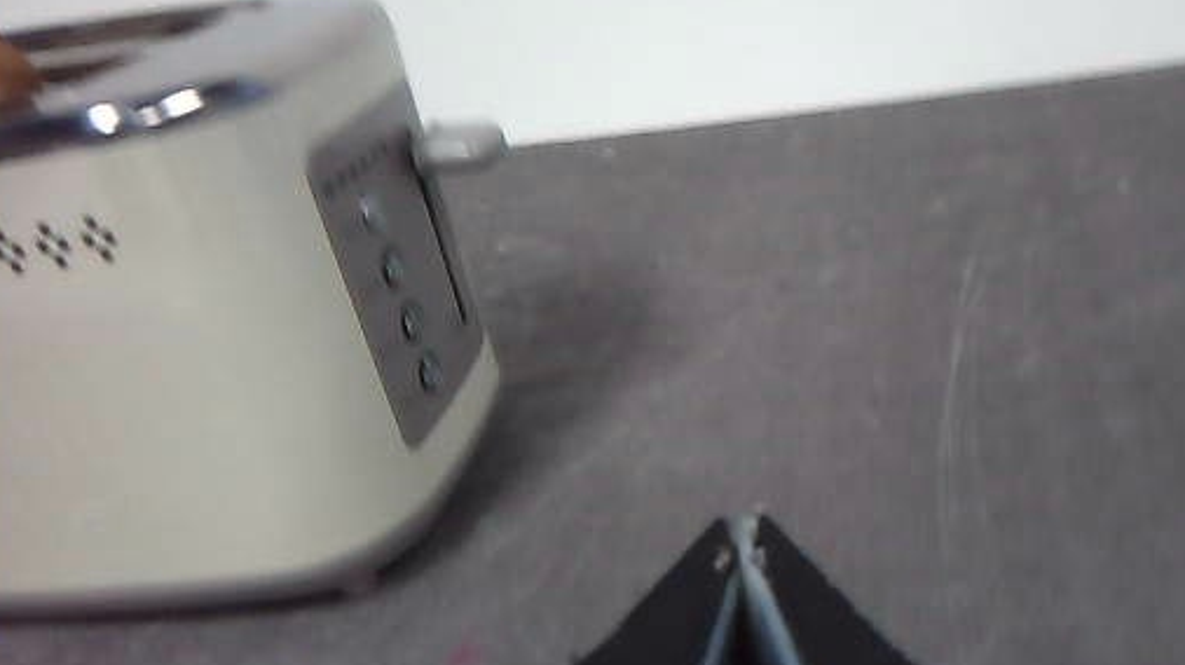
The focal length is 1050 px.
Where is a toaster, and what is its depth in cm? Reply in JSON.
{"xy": [237, 389], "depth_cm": 31.4}
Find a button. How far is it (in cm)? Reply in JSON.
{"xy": [429, 373], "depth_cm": 37.2}
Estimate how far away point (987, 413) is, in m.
0.408
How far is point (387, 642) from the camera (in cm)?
34.4
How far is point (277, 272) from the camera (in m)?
0.308
